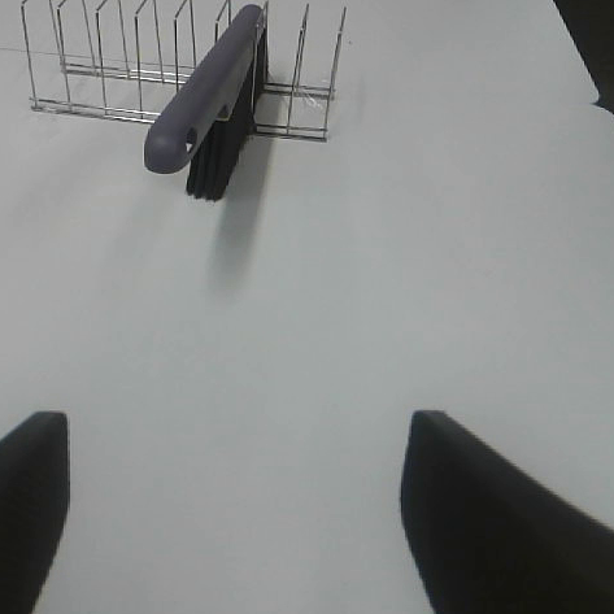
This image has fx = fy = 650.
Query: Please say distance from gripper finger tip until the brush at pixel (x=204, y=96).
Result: about 36.4 cm
